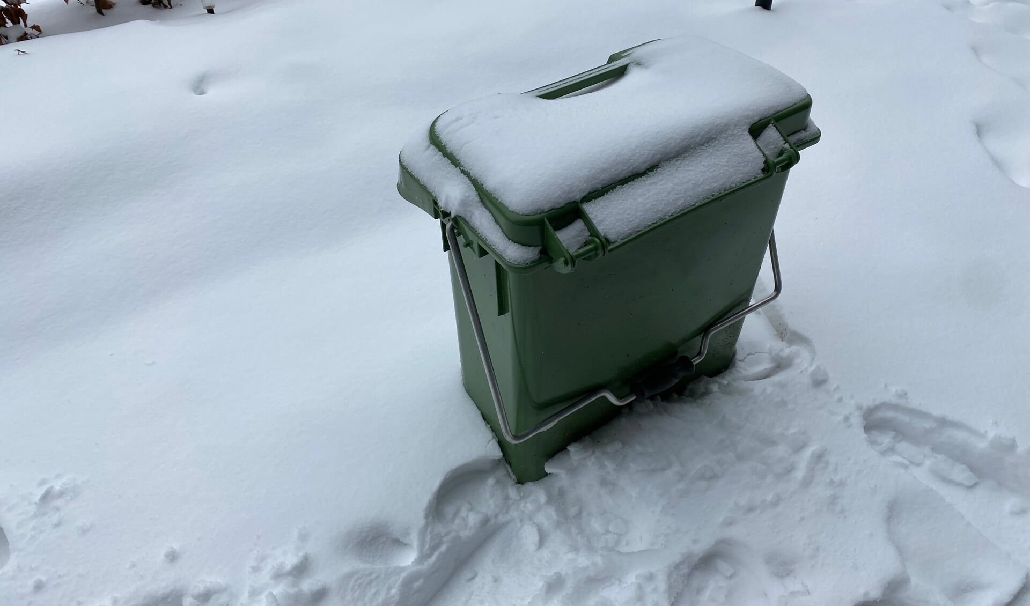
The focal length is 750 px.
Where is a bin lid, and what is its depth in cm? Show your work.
Pixel: (617, 139)
Endpoints: (416, 176), (809, 99)
Size in the image = √((809 - 416)² + (176 - 99)²) = 400 px
Real size ≈ 45.0 cm
Depth = focal length × real size / size in the image = 750 × 45.0 / 400 = 84.4 cm
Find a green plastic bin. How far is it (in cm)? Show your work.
Pixel: (605, 297)
Endpoints: (465, 384), (818, 137)
Size in the image = √((818 - 465)² + (384 - 137)²) = 431 px
Real size ≈ 54.5 cm
Depth = focal length × real size / size in the image = 750 × 54.5 / 431 = 94.8 cm
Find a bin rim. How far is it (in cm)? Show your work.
Pixel: (574, 210)
Endpoints: (428, 213), (818, 130)
Size in the image = √((818 - 428)² + (213 - 130)²) = 399 px
Real size ≈ 44.4 cm
Depth = focal length × real size / size in the image = 750 × 44.4 / 399 = 83.5 cm
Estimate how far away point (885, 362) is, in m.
1.224
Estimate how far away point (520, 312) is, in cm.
84.9
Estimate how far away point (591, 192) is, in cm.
78.6
